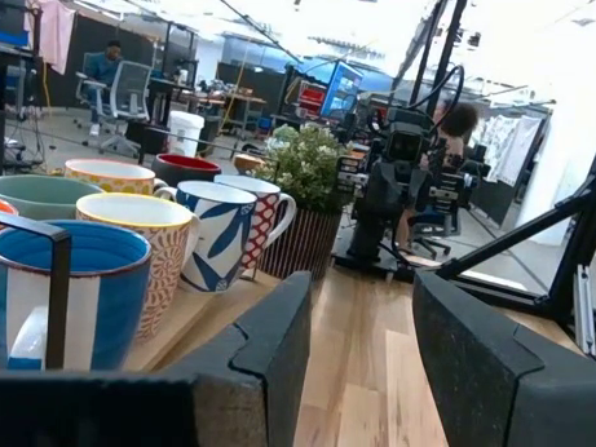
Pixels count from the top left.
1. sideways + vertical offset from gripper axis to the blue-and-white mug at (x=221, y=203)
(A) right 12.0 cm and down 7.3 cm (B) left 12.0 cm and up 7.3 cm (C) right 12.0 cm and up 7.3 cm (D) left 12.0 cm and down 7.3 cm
D
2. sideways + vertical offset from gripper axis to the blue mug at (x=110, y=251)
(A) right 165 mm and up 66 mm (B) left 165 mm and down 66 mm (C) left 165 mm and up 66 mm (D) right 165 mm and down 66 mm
B
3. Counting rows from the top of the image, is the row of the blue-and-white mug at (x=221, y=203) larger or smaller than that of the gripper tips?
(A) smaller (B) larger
A
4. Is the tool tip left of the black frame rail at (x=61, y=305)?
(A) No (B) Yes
A
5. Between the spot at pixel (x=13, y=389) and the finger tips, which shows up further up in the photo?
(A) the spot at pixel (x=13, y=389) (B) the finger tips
B
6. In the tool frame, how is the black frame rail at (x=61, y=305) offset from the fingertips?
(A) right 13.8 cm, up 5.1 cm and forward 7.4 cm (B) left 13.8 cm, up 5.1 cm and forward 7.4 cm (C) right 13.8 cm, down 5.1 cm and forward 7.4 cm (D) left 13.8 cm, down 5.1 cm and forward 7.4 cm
D
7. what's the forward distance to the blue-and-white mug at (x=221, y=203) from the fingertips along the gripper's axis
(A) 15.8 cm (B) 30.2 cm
B
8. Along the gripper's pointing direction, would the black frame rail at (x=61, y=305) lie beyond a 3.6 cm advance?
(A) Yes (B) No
A
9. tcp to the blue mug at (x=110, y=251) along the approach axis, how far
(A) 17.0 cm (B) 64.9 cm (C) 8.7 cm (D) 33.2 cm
A
